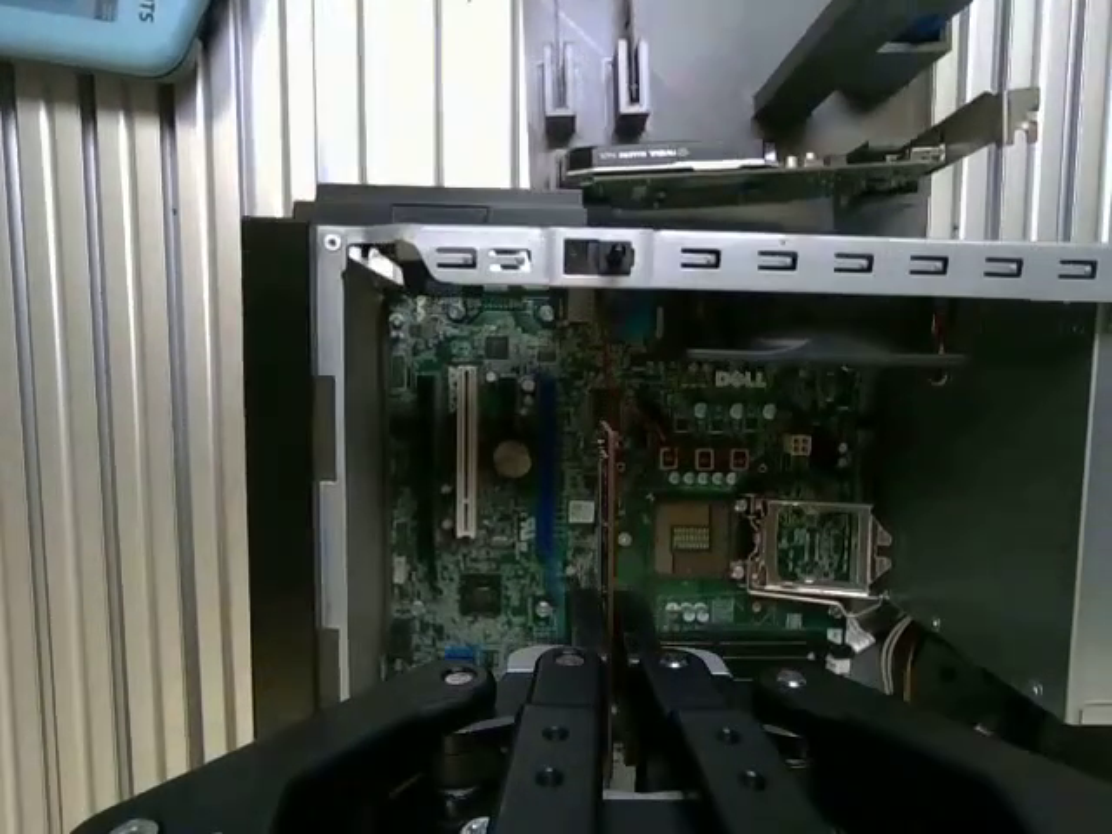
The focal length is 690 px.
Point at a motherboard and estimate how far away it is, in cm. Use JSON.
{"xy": [569, 452], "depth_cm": 35.5}
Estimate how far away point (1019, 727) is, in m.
0.381
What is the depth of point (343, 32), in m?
0.349
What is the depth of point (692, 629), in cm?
36.4
